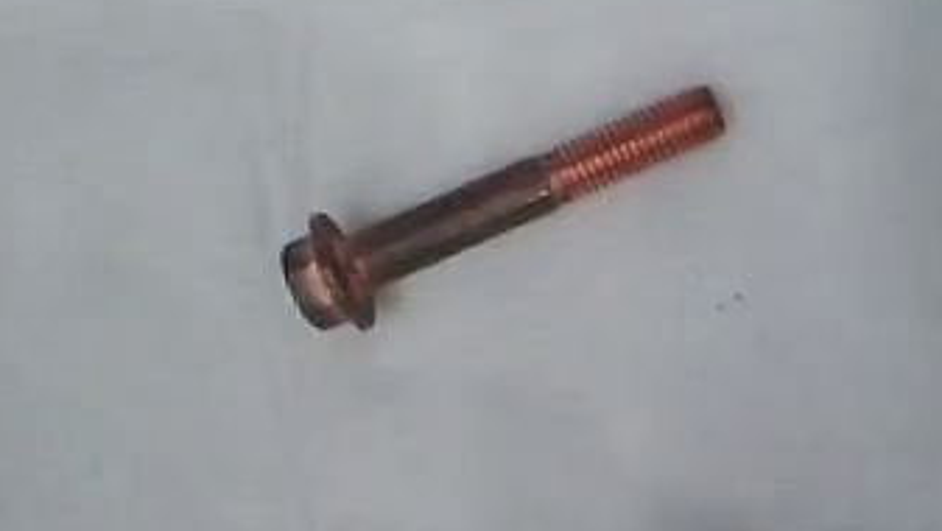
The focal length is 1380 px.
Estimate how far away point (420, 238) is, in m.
0.235
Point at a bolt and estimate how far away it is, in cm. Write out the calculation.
Pixel: (501, 208)
Edge pixels: (290, 289), (697, 150)
Size in the image = √((697 - 290)² + (289 - 150)²) = 430 px
True size ≈ 7.3 cm
Depth = focal length · true size / size in the image = 1380 · 7.3 / 430 = 23.4 cm
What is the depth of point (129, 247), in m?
0.256
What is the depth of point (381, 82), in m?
0.248
